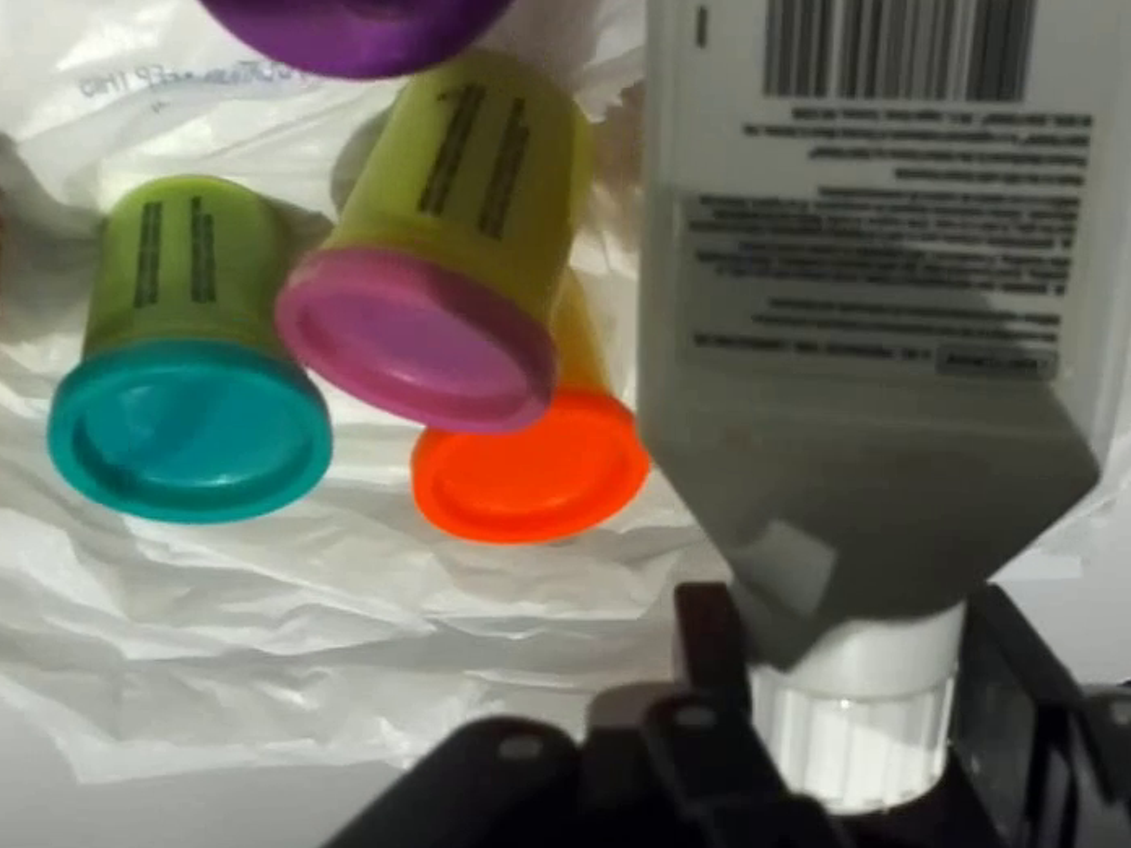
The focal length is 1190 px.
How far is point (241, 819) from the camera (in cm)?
57.4
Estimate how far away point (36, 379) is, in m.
0.267
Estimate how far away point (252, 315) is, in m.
0.223
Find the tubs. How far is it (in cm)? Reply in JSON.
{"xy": [192, 432], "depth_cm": 22.5}
